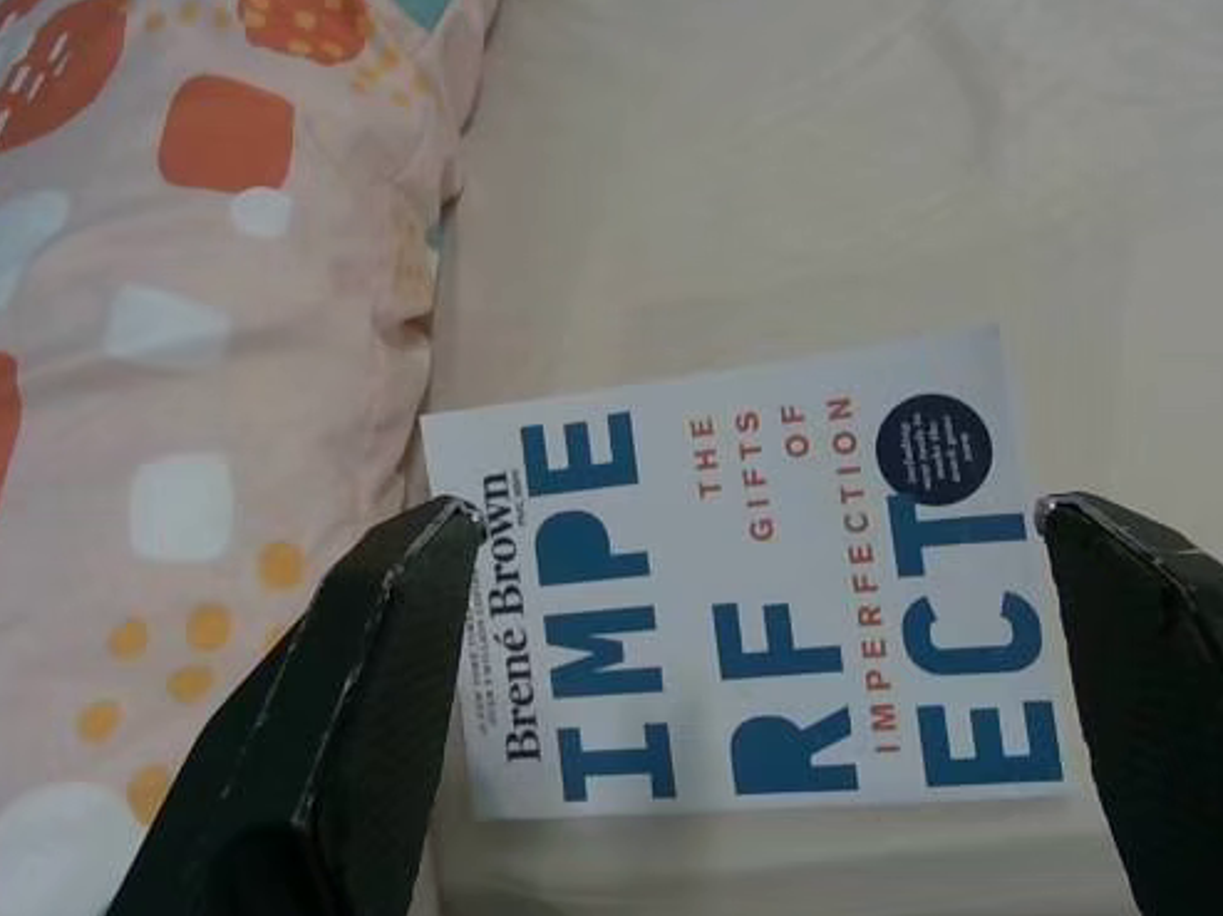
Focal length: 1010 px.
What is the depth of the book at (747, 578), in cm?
33.4
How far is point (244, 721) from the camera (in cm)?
7.3
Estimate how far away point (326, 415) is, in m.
0.36
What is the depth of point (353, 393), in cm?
37.5
